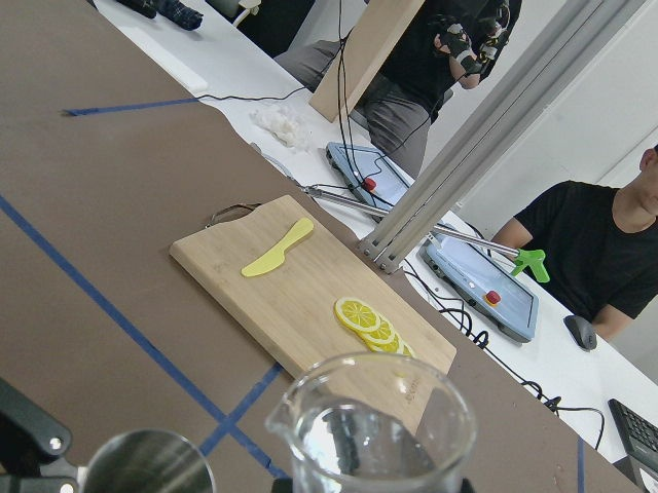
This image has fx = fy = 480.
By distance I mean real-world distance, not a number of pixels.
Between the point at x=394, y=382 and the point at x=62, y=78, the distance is 26.1 inches.
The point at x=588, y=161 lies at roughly 89.8 inches from the camera.
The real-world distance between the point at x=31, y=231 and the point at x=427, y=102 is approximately 56.0 inches.
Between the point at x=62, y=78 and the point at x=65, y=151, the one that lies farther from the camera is the point at x=62, y=78.
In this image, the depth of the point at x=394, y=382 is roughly 5.9 inches.
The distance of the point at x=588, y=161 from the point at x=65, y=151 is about 92.4 inches.
